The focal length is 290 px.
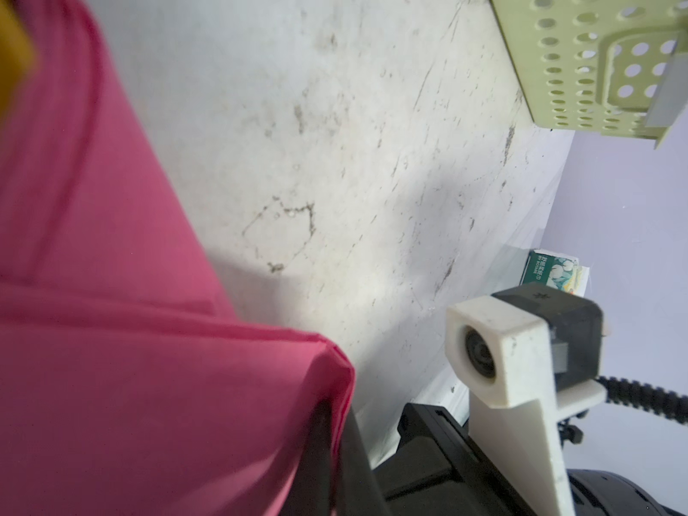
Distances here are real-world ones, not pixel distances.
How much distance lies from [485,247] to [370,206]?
0.18 meters

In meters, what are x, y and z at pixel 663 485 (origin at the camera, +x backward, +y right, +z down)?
(-0.518, 0.545, 0.362)

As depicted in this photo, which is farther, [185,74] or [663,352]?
[663,352]

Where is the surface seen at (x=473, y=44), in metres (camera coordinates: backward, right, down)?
(-0.142, 0.063, -0.097)

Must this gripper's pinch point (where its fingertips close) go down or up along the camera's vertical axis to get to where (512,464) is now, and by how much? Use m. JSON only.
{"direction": "down", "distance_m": 0.032}

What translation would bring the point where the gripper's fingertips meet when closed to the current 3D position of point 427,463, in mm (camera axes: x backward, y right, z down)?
(-38, 41, 37)

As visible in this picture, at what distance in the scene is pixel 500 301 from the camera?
0.382 feet

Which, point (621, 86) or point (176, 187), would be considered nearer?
point (176, 187)

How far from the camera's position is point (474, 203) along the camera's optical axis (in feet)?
0.66

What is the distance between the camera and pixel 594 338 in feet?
0.34

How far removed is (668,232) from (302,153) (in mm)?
626

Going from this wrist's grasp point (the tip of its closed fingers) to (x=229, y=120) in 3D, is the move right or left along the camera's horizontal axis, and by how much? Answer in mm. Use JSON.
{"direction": "left", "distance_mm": 23}

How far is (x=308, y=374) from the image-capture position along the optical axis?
8.4cm

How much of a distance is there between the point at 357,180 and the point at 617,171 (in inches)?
23.03

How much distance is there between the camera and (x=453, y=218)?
0.18m

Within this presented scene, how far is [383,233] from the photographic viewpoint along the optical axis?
12.7 cm

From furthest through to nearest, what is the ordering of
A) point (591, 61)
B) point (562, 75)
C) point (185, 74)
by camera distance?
point (562, 75) > point (591, 61) > point (185, 74)

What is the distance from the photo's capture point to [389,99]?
10.6 cm

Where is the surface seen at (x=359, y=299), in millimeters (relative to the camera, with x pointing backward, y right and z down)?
(-126, 6, 17)

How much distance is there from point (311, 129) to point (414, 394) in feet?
0.64

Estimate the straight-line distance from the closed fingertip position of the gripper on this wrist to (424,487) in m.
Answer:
0.07

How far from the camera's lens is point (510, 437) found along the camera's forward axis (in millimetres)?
122

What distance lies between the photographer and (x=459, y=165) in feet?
0.55

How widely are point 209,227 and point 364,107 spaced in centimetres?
6.3

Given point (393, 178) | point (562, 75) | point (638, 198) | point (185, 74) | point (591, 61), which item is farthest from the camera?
point (638, 198)

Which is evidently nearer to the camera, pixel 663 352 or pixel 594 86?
pixel 594 86

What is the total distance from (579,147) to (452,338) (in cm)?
55.9
